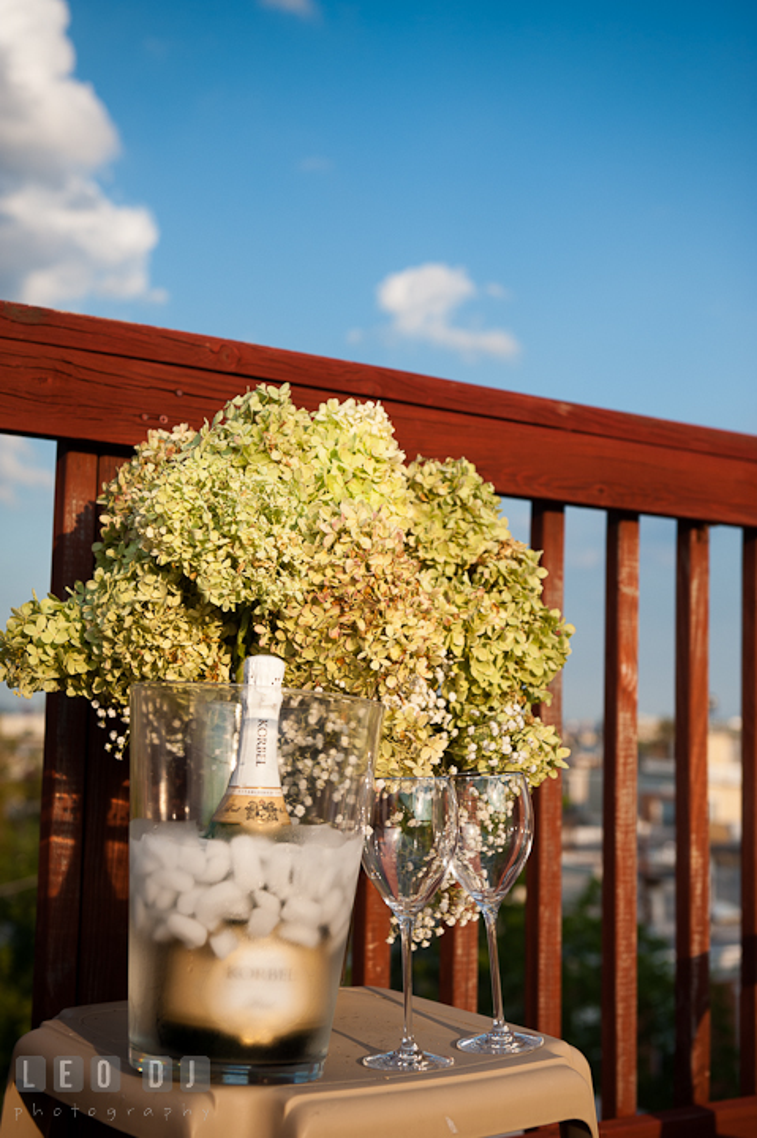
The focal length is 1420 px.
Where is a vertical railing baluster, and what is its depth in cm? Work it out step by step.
Position in the image: (621, 824)
Endpoints: (617, 1113), (621, 516)
Apparent size = √((621 - 617)² + (1113 - 516)²) = 597 px
True size ≈ 74.7 cm
Depth = focal length · true size / apparent size = 1420 · 74.7 / 597 = 177.7 cm
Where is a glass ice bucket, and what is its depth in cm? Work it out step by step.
Position in the image: (241, 882)
Endpoints: (228, 1081), (244, 689)
Apparent size = √((244 - 228)² + (1081 - 689)²) = 392 px
True size ≈ 28.2 cm
Depth = focal length · true size / apparent size = 1420 · 28.2 / 392 = 102.2 cm
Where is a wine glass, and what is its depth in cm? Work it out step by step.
Position in the image: (410, 879)
Endpoints: (403, 1069), (413, 778)
Apparent size = √((413 - 403)² + (1069 - 778)²) = 291 px
True size ≈ 23.2 cm
Depth = focal length · true size / apparent size = 1420 · 23.2 / 291 = 113.2 cm
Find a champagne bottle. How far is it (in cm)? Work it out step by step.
Position in the image: (237, 960)
Endpoints: (237, 1058), (263, 656)
Apparent size = √((263 - 237)² + (1058 - 656)²) = 403 px
True size ≈ 28.6 cm
Depth = focal length · true size / apparent size = 1420 · 28.6 / 403 = 100.8 cm
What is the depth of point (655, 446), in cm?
184.4
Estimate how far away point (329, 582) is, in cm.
111.0
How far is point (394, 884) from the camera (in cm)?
113.1
